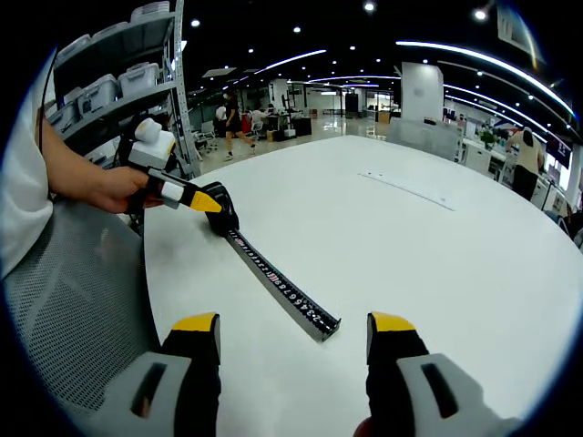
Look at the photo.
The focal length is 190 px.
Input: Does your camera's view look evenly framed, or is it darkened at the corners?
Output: Darkened at the corners
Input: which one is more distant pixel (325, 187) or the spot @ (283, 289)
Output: pixel (325, 187)
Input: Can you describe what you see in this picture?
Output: A black tape measure is pulled out across a white table in a large office, with a person's hand holding a yellow-tipped gripper device at its far end and two more yellow-tipped gripper fingers in the foreground.
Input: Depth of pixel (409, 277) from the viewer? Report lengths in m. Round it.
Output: 0.23 m
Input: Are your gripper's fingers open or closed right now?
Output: Open
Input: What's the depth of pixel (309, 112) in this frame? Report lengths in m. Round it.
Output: 5.24 m
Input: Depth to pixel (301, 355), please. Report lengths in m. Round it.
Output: 0.16 m
